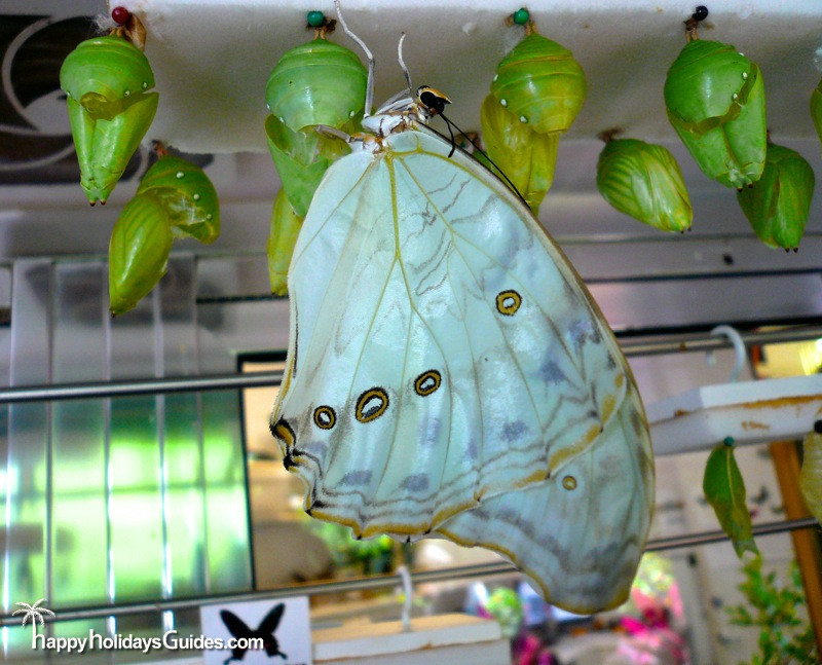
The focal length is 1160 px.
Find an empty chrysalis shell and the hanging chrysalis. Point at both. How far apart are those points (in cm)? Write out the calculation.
Empty chrysalis shell: pixel (107, 109), depth ≈ 19.4 cm
Hanging chrysalis: pixel (532, 110), depth ≈ 20.2 cm
Difference across the image ≈ 7.2 cm
Depth difference = 20.2 − 19.4 = 0.8 cm
Straight-line distance = √(difference across the image² + depth difference²) = √(7.2² + 0.8²) = 7.2 cm
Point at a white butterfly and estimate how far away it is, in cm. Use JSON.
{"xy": [460, 373], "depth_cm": 20.0}
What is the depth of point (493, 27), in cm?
21.9
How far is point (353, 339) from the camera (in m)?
0.198
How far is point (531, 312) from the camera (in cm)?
20.0
